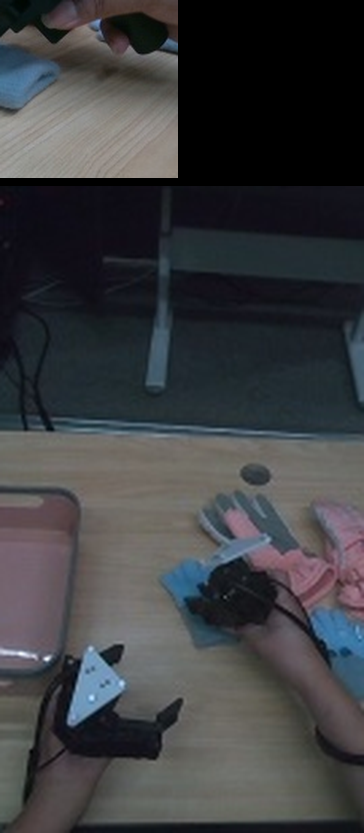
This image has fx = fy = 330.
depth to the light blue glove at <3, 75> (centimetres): 20.4
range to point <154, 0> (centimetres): 20.0
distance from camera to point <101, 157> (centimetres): 18.0
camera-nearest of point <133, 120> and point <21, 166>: point <21, 166>
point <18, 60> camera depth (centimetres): 22.4
